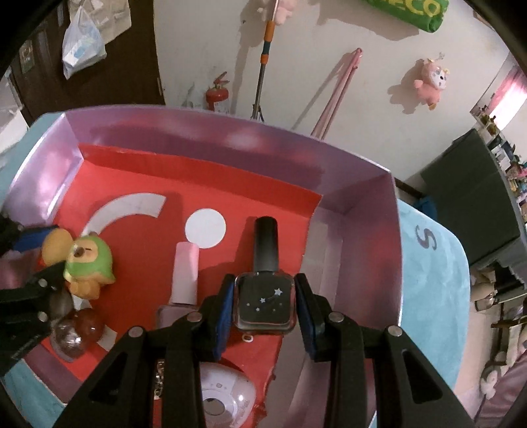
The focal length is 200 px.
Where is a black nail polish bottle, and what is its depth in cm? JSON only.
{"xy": [265, 303], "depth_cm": 10.3}
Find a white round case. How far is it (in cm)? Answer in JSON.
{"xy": [224, 395], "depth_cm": 8.5}
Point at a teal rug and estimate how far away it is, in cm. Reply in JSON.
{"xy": [431, 280], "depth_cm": 16.4}
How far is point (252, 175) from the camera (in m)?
0.140
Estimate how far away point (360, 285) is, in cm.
11.7
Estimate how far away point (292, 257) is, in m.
0.147
